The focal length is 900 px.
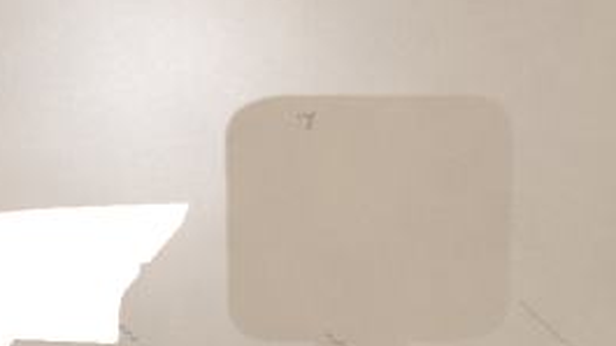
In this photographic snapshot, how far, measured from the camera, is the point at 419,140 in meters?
0.144

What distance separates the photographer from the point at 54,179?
0.461 ft

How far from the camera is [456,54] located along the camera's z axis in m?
0.144

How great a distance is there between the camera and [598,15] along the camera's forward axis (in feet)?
0.477

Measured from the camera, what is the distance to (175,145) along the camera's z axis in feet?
0.465

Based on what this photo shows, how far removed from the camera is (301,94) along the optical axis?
0.143m

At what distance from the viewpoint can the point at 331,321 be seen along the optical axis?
0.144 meters

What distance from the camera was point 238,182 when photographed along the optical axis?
0.467 ft

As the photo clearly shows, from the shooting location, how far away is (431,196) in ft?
0.474
